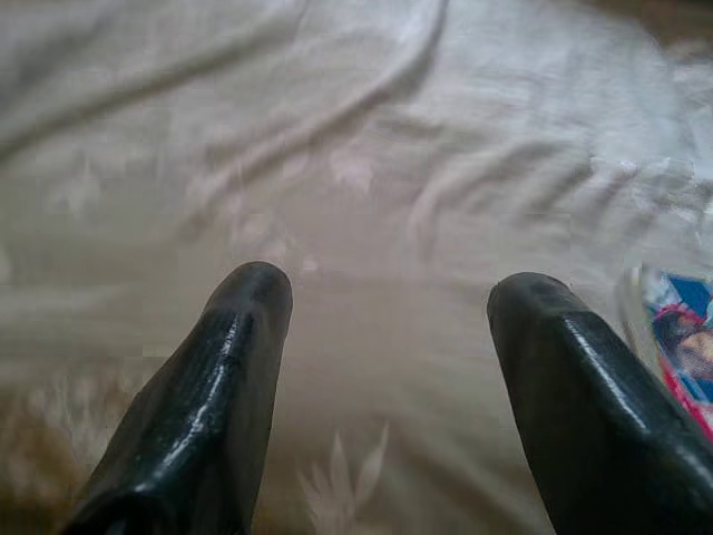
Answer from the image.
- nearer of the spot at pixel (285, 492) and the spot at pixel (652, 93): the spot at pixel (285, 492)
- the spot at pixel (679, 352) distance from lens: 28 cm
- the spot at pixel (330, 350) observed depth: 25 cm
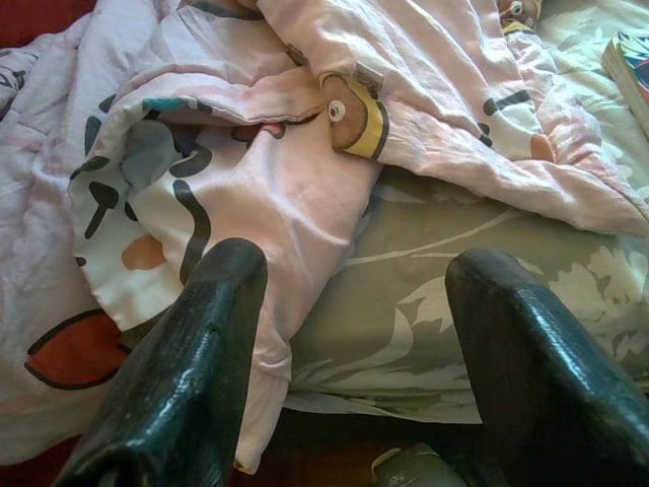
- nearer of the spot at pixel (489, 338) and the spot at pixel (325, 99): the spot at pixel (489, 338)
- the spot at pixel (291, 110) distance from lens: 29 cm
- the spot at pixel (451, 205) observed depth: 27 cm
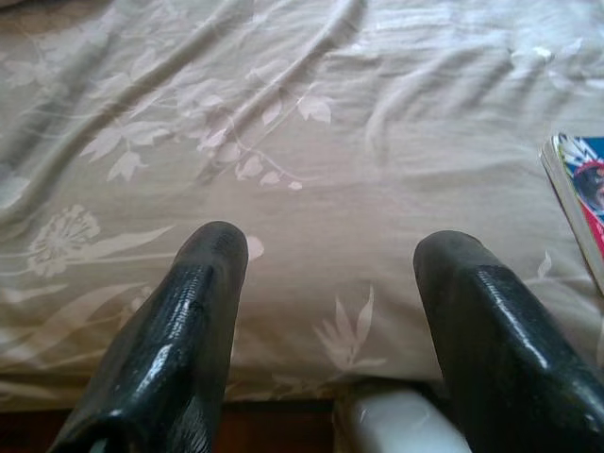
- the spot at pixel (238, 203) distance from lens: 31 cm
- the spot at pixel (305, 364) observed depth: 28 cm
